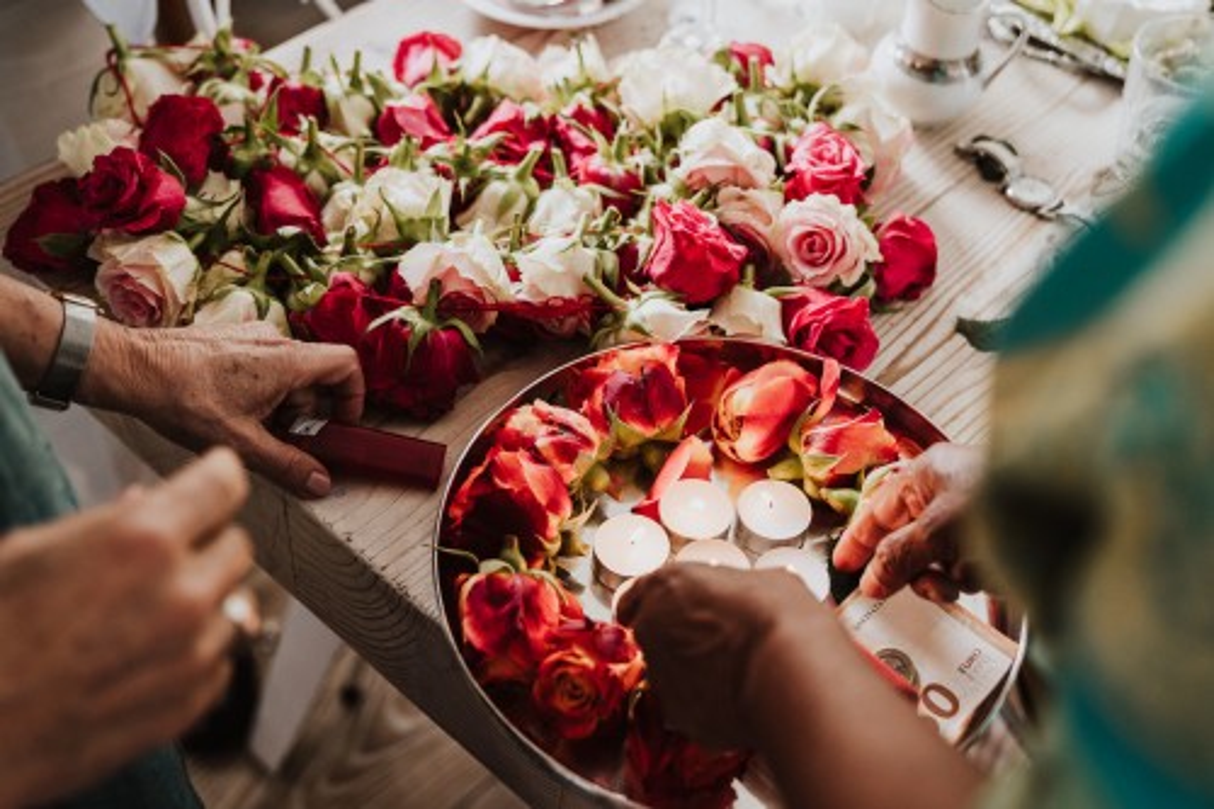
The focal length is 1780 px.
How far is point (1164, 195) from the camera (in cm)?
49.1
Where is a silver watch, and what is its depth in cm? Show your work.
Position in the image: (66, 353)
Edges: (49, 409), (83, 297)
Apparent size = √((83 - 49)² + (409 - 297)²) = 117 px
True size ≈ 5.6 cm
Depth = focal length × true size / apparent size = 1780 × 5.6 / 117 = 85.2 cm
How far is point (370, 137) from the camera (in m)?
1.021
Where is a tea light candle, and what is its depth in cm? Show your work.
Position in the image: (627, 550)
Edges: (596, 569), (664, 530)
Apparent size = √((664 - 596)² + (569 - 530)²) = 78 px
True size ≈ 3.7 cm
Depth = focal length × true size / apparent size = 1780 × 3.7 / 78 = 84.4 cm
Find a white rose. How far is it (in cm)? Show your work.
Position in the image: (389, 205)
Edges: (321, 212), (450, 200)
Apparent size = √((450 - 321)² + (212 - 200)²) = 130 px
True size ≈ 6.9 cm
Depth = focal length × true size / apparent size = 1780 × 6.9 / 130 = 94.5 cm
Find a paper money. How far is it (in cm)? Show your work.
Position in the image: (933, 654)
Edges: (853, 593), (991, 693)
Apparent size = √((991 - 853)² + (693 - 593)²) = 170 px
True size ≈ 7.7 cm
Depth = focal length × true size / apparent size = 1780 × 7.7 / 170 = 80.6 cm
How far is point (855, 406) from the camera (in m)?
0.875
